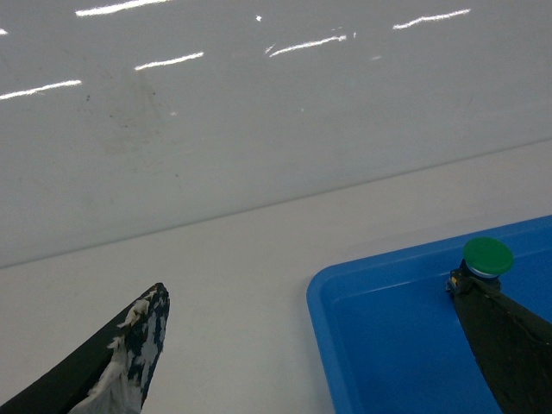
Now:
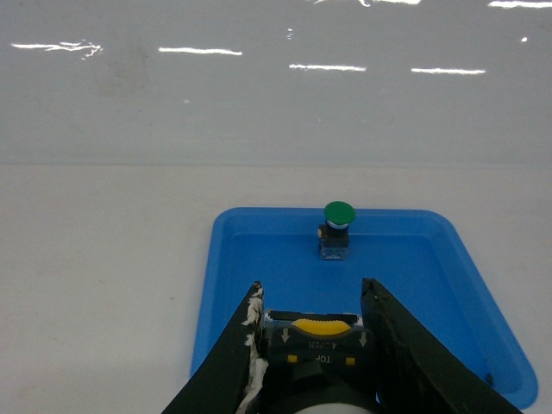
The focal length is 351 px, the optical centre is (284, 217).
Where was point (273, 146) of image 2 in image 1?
[329, 163]
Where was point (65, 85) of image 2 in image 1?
[62, 154]
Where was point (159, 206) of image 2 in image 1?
[218, 278]
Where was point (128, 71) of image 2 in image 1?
[136, 116]
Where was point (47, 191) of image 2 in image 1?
[73, 288]
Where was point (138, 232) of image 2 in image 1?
[204, 324]
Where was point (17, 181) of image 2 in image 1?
[35, 283]
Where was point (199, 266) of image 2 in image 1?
[302, 359]
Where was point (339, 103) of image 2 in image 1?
[401, 93]
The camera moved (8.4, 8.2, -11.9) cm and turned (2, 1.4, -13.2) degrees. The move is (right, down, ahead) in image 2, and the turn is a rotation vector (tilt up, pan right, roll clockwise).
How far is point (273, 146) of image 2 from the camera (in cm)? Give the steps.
In image 1: (329, 163)
Lens distortion: small
With the camera's turn undone = (329, 163) rotated by (-2, -1.4, 13.2) degrees = (330, 186)
Disparity in x = 330 - 273 = 57 px
Pixels from centre = 330 - 284 = 46 px
Depth = (focal length * move right - pixels from centre * move ahead) / disparity = (351 * 8.4 - 46 * (-11.9)) / 57 = (2948.4 - (-547.4)) / 57 = 3495.8 / 57 = 61.3 cm
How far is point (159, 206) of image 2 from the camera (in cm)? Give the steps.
In image 1: (218, 278)
Lens distortion: small
With the camera's turn undone = (218, 278) rotated by (-2, -1.4, 13.2) degrees = (195, 273)
Disparity in y = 273 - 206 = 67 px
Pixels from centre = 273 - 217 = 56 px
Depth = (focal length * move down - pixels from centre * move ahead) / disparity = (351 * 8.2 - 56 * (-11.9)) / 67 = (2878.2 - (-666.4)) / 67 = 3544.6 / 67 = 52.9 cm
